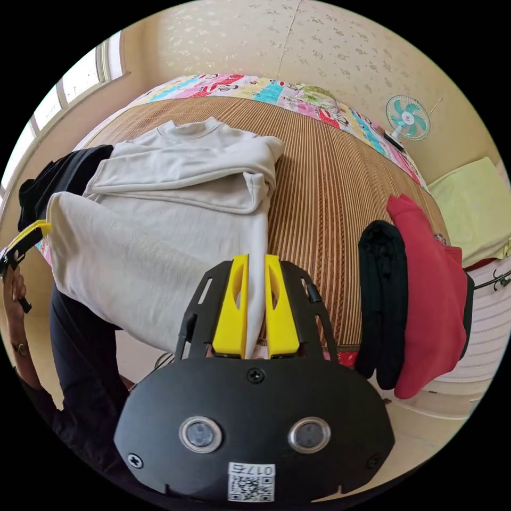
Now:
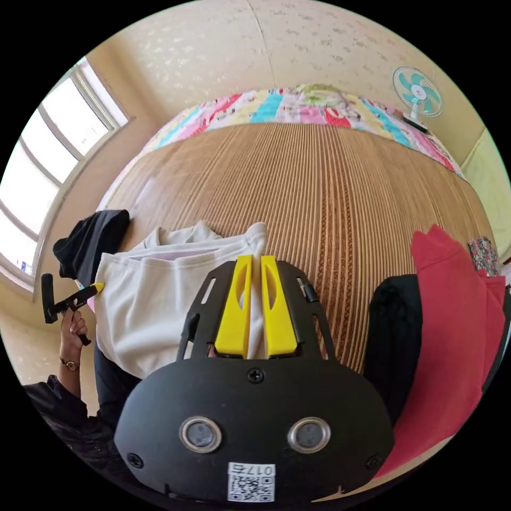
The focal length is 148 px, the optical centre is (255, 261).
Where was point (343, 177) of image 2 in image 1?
[331, 162]
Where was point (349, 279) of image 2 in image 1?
[339, 230]
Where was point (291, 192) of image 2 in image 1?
[292, 160]
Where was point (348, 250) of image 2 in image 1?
[337, 210]
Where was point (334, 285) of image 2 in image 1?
[329, 231]
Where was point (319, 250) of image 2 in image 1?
[316, 205]
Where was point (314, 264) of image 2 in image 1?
[313, 213]
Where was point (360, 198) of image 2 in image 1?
[343, 179]
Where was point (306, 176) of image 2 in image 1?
[304, 153]
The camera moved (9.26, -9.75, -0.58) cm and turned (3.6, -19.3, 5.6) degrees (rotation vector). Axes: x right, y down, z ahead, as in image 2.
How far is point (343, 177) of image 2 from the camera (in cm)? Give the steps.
In image 1: (331, 162)
Lens distortion: too large to triangulate
Depth ≈ 27.6 cm
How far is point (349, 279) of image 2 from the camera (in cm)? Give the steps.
In image 1: (339, 230)
Lens distortion: too large to triangulate
Depth ≈ 20.9 cm
